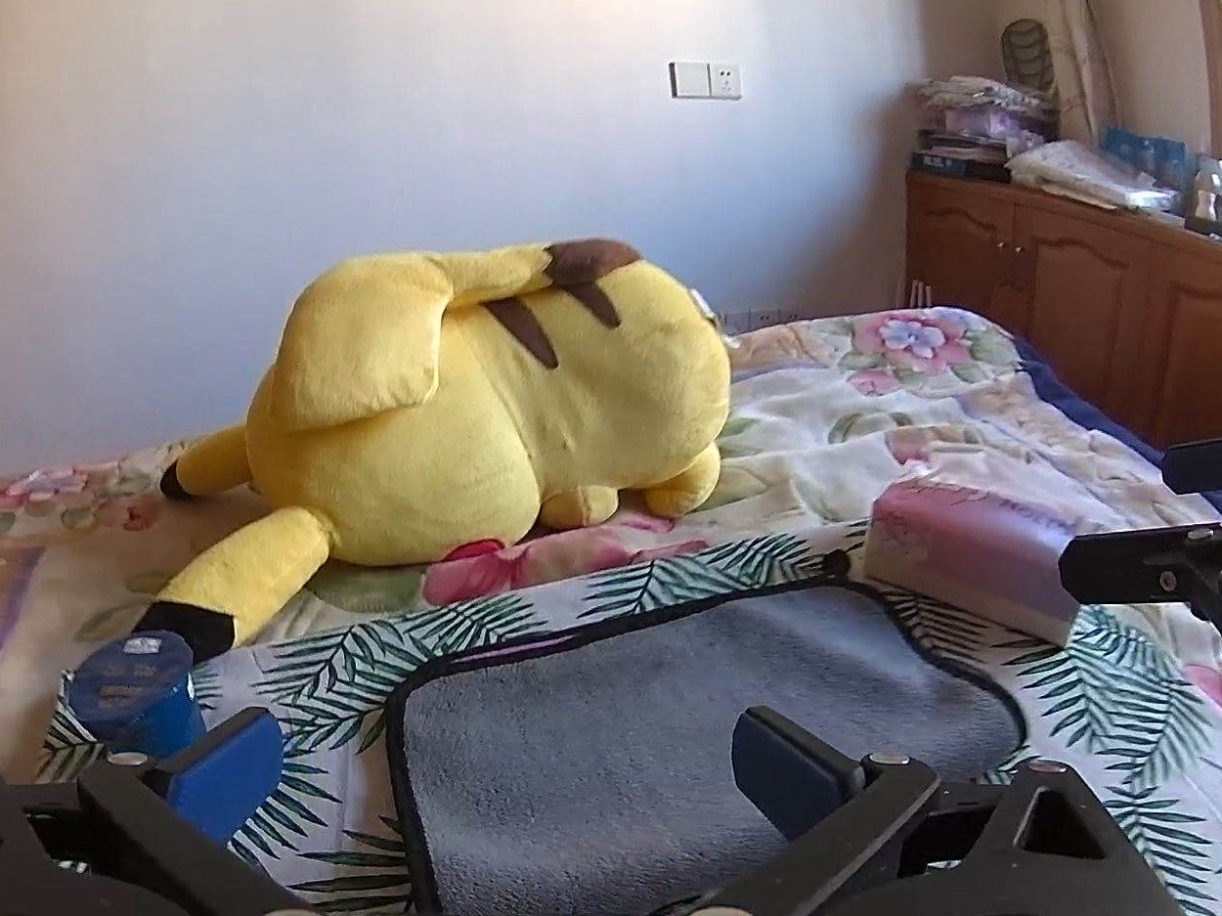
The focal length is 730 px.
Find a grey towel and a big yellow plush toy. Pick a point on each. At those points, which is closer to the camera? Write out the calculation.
Grey towel: pixel (681, 730), depth ≈ 32.8 cm
Big yellow plush toy: pixel (486, 437), depth ≈ 50.1 cm
Compare the depths: 32.8 < 50.1
Closer to the camera: grey towel
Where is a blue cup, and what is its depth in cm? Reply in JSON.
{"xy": [139, 696], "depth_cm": 29.8}
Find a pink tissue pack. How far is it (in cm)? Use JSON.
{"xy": [965, 545], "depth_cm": 37.4}
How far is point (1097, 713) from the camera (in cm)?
29.8
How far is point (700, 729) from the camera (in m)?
0.33
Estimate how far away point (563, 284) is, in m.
0.52
